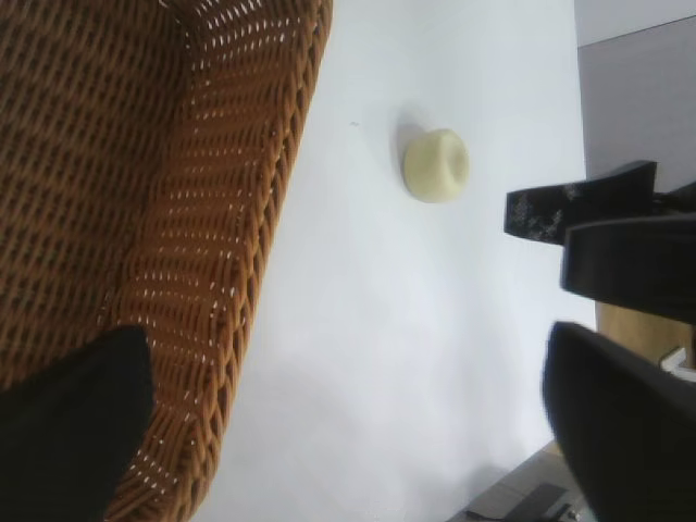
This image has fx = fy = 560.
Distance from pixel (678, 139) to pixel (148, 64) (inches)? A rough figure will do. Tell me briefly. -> Just about 36 in.
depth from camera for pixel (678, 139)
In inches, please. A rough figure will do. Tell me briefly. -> About 37 in.
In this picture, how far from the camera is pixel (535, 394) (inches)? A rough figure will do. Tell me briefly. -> 24 in from the camera.
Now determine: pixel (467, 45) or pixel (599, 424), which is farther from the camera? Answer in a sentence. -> Pixel (467, 45) is farther.
